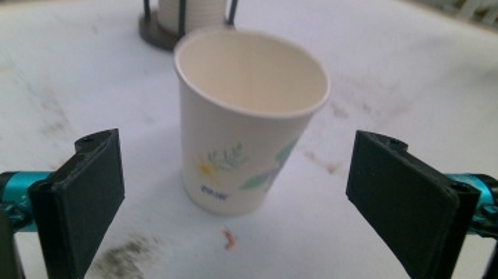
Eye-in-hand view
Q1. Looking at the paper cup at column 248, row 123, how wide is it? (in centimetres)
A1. ~5.6 cm

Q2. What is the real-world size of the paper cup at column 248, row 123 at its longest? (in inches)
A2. ~3.8 in

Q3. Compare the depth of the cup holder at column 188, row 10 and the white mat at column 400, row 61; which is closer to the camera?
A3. The cup holder

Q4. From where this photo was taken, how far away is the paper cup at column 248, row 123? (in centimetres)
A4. ~11.4 cm

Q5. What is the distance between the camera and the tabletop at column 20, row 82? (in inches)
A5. ~9.5 in

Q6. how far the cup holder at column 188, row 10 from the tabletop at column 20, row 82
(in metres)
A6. ~0.162 m

